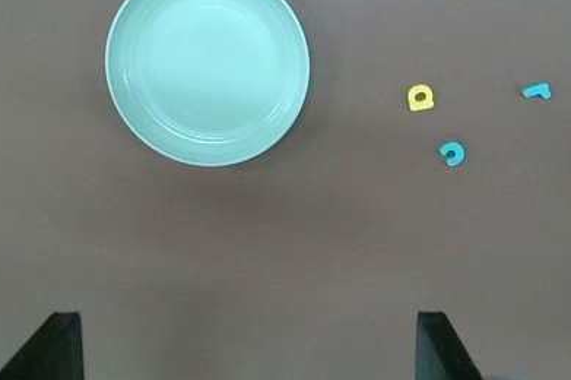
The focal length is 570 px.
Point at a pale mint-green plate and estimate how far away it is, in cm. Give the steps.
Position in the image: (209, 66)
Edges: (105, 65), (308, 65)
Apparent span = 308 − 105 = 203 px
Actual span ≈ 19.7 cm
Distance from the camera = focal length × actual span ÷ apparent span = 570 × 19.7 ÷ 203 = 55.3 cm
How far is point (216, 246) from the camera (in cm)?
61.7
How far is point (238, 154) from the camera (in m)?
0.570
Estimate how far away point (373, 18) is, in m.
0.557
